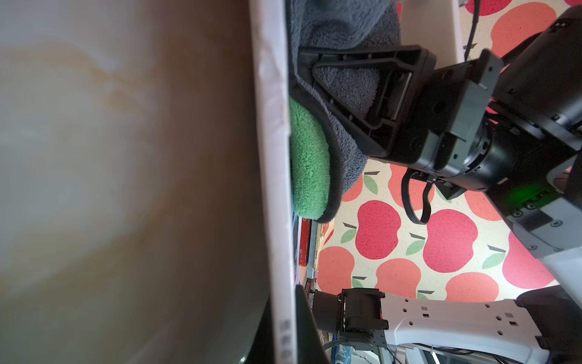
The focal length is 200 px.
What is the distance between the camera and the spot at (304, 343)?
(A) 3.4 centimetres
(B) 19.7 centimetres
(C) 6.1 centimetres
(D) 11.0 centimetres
(C) 6.1 centimetres

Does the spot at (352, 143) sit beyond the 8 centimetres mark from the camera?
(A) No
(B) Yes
(B) Yes

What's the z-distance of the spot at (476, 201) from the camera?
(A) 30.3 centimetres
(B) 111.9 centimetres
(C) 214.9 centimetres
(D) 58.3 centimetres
(D) 58.3 centimetres

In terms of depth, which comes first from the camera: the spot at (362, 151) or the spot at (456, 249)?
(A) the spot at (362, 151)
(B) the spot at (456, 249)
(A) the spot at (362, 151)

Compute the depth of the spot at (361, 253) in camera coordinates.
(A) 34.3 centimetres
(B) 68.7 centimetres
(B) 68.7 centimetres

